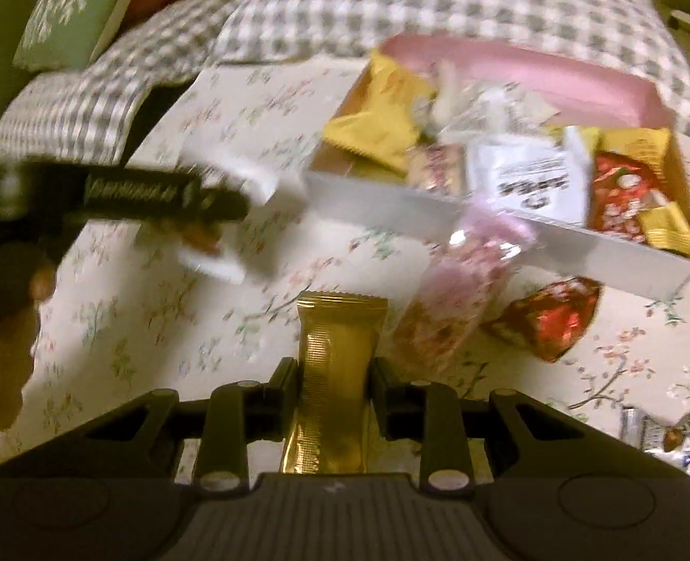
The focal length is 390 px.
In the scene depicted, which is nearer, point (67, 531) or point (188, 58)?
point (67, 531)

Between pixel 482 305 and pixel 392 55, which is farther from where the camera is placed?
pixel 392 55

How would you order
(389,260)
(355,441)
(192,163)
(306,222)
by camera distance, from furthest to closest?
(306,222)
(389,260)
(192,163)
(355,441)

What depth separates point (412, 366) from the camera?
19.9cm

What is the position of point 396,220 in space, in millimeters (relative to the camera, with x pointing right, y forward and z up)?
(32, 238, 37)

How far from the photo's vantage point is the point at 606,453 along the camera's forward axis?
5.6 cm

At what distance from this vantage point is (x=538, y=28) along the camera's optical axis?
26.9cm

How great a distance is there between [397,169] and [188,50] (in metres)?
0.339

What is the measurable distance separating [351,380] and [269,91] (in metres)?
0.335

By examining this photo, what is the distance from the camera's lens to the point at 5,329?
0.115 m

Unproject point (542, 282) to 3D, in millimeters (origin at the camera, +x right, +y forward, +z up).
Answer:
(118, 212, -1)

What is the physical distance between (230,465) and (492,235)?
6.20 inches

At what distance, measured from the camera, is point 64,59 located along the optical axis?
1.225 feet

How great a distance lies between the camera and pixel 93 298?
275 millimetres

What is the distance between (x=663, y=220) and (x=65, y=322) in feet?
1.444

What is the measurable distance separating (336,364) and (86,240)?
0.312 m

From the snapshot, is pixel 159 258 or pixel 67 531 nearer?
pixel 67 531

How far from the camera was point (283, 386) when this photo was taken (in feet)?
0.348

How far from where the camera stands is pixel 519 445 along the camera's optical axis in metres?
0.064

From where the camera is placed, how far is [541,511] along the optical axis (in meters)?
0.045

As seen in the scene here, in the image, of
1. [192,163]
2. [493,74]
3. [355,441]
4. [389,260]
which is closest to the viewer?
[355,441]

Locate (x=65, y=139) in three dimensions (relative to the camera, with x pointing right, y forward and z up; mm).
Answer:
(-335, 355, 169)

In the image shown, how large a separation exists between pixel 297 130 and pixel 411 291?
0.183 m
